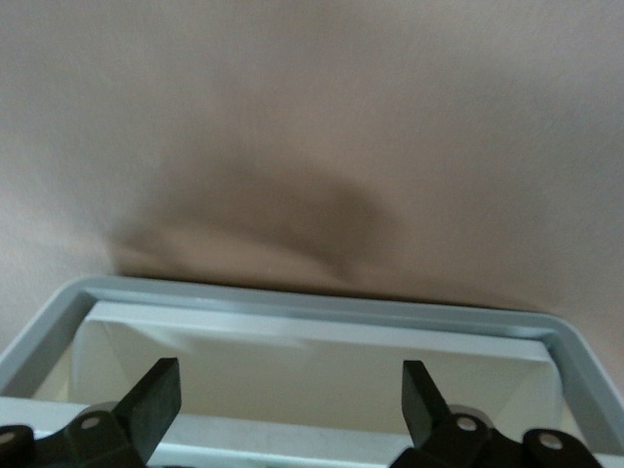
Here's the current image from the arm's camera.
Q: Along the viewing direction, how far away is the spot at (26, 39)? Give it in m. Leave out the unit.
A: 0.150
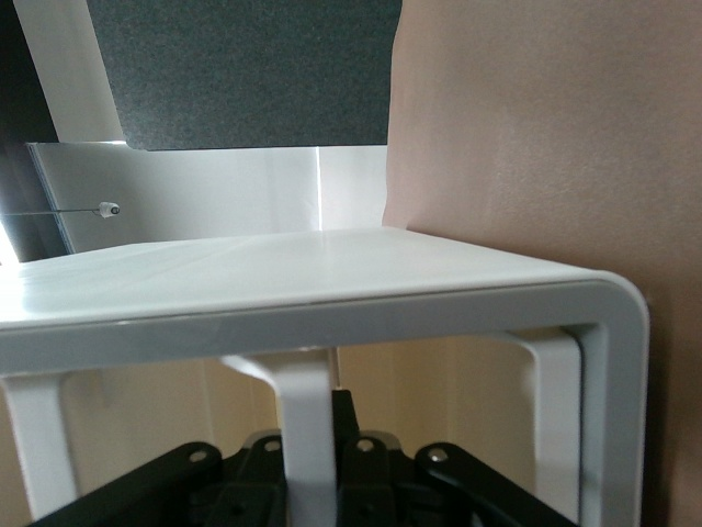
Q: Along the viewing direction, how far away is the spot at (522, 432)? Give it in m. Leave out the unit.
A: 0.124
